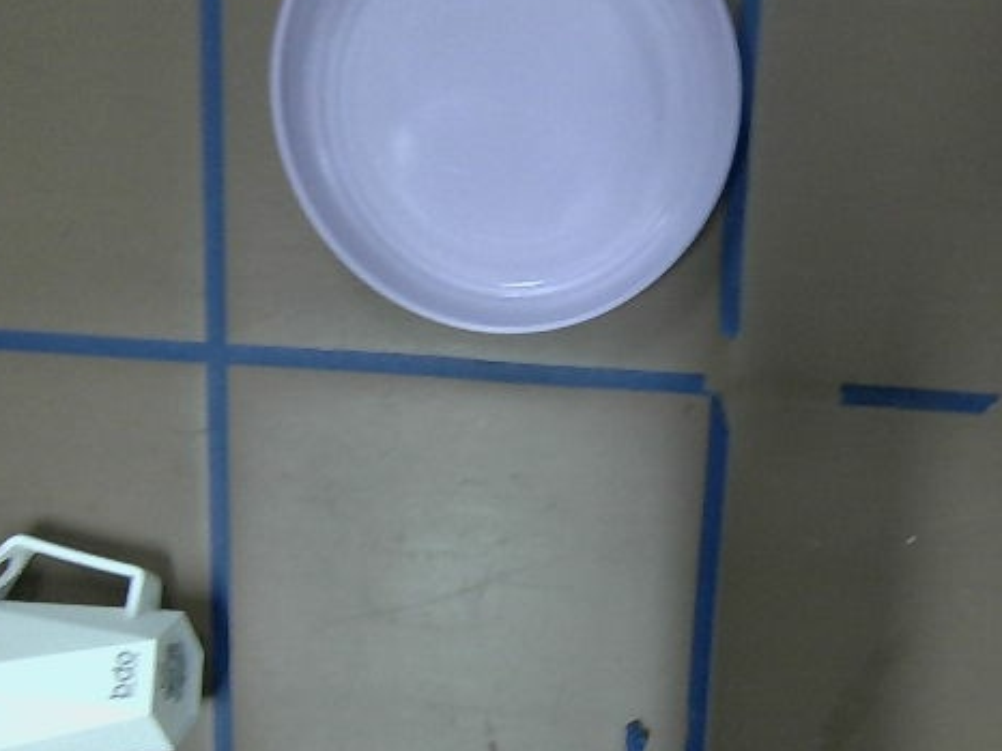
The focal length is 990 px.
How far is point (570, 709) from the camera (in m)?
0.503
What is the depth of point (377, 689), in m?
0.503
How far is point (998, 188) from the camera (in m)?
0.451
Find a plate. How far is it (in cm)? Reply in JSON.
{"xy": [508, 136], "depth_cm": 44.8}
